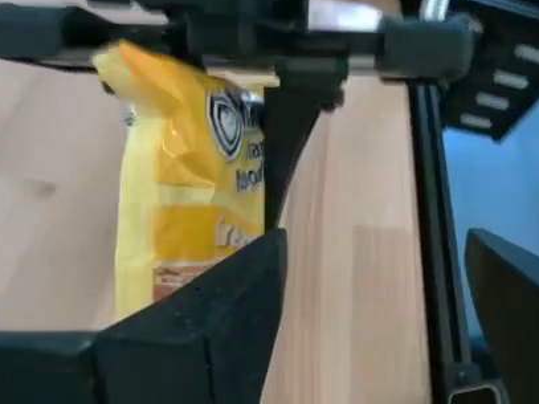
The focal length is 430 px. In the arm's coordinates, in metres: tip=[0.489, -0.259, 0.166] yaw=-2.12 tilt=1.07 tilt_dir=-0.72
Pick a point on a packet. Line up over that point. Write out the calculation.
Packet: pixel (179, 194)
Spot straight below the gripper: (262, 390)
Offset right in the image ≈ -0.052 m
Offset up in the image ≈ 0.018 m
Image right, in the arm's axes = (cos(yaw), sin(yaw)) = (cos(-2.12), sin(-2.12)) = (-0.522, -0.853)
Image up, in the arm's axes = (-sin(yaw), cos(yaw)) = (0.853, -0.522)
Move = offset right × image right + offset up × image up = -0.052 × (-0.522, -0.853) + 0.018 × (0.853, -0.522) = (0.042, 0.035) m
Goal = tip + move = (0.489, -0.259) + (0.042, 0.035) = (0.531, -0.224) m
Length of the move = √(0.042² + 0.035²) = 0.055 m
Already lined up (within 0.02 m)? 0.055 ≥ 0.02, so no
